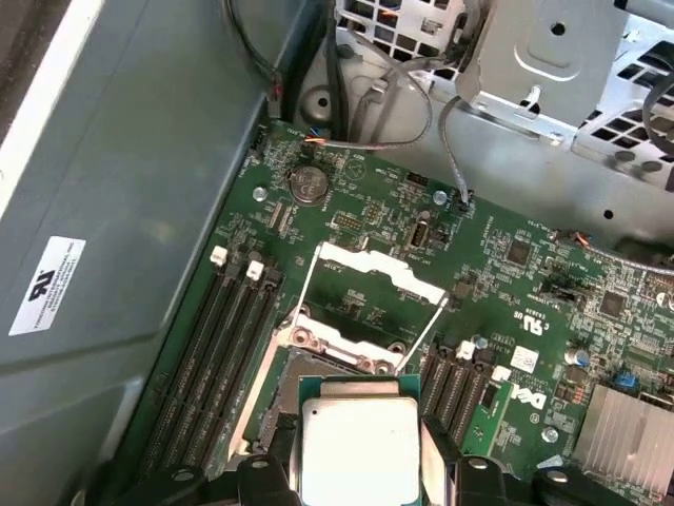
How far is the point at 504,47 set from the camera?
0.514ft

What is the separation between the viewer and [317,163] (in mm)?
236

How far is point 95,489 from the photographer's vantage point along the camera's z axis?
214 millimetres

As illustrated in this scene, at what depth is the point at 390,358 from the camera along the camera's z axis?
214mm

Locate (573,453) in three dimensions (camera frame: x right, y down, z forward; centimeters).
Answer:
(12.6, 10.5, 22.0)

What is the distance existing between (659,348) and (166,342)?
0.271m

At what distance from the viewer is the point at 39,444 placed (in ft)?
0.506

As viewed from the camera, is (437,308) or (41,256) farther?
(437,308)

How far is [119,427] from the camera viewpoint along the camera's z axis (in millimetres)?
220

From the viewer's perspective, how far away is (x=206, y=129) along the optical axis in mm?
183

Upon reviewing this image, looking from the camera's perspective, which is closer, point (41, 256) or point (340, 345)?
point (41, 256)

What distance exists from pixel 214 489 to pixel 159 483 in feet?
0.043

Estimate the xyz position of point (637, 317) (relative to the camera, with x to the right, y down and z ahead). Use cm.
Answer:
(16.7, 3.3, 22.9)

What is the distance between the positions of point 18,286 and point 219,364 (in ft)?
0.405

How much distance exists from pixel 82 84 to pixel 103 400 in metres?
0.148

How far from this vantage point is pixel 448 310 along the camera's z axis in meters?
0.228

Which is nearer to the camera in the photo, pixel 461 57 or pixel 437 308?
pixel 461 57

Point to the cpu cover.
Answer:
[383,266]
